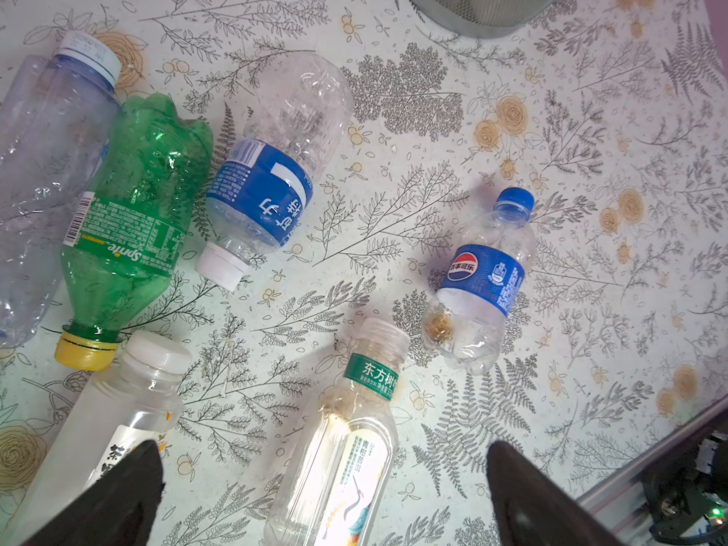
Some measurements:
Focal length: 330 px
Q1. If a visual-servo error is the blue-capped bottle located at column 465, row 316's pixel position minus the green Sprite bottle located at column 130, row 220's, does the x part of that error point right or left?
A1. Right

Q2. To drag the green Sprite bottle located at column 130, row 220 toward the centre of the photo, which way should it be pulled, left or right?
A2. Right

